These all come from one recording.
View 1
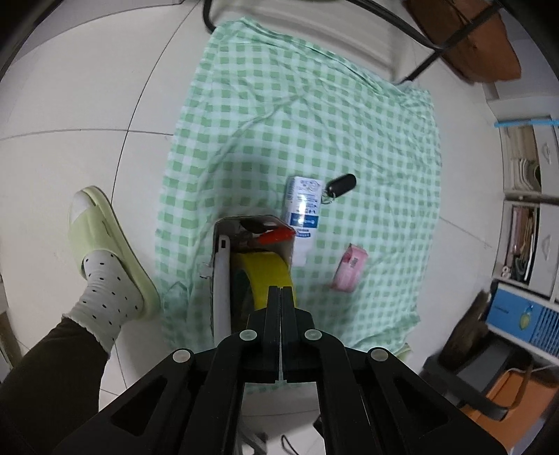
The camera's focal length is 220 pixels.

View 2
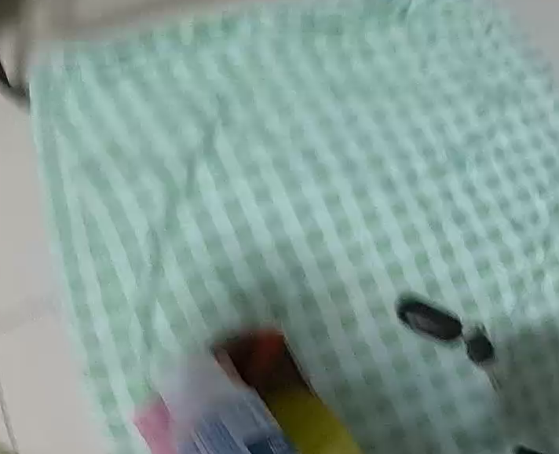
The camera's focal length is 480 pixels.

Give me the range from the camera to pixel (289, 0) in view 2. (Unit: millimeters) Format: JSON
{"estimate_mm": 560}
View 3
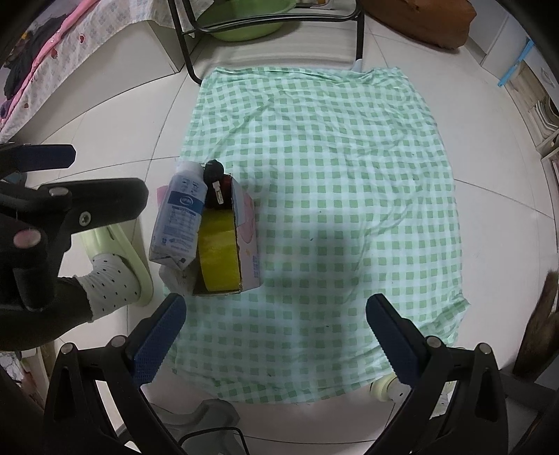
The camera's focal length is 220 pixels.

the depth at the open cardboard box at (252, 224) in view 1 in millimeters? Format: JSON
{"estimate_mm": 241}
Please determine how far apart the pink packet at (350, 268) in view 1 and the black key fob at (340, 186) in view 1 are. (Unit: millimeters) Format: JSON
{"estimate_mm": 149}
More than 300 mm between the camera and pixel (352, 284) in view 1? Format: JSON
{"estimate": true}
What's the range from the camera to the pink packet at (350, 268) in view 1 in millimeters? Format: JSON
{"estimate_mm": 381}
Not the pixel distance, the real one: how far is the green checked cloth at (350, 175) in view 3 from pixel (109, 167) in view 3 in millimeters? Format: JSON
{"estimate_mm": 638}
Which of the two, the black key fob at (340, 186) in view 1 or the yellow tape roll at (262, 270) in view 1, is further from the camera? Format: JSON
{"estimate": "black key fob"}
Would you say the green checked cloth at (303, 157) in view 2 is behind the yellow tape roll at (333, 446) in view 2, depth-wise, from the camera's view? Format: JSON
{"estimate": true}
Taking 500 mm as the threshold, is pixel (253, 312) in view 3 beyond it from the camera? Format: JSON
{"estimate": false}
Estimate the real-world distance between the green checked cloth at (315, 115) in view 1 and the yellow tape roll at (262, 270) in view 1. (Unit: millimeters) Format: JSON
{"estimate_mm": 277}
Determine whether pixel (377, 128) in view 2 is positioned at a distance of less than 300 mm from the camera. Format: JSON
{"estimate": false}
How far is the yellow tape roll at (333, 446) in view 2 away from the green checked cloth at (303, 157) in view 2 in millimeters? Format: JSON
{"estimate_mm": 283}
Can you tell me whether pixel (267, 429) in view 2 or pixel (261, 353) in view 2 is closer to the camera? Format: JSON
{"estimate": "pixel (267, 429) in view 2"}
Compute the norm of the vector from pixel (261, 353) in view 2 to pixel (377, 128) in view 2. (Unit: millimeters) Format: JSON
{"estimate_mm": 281}
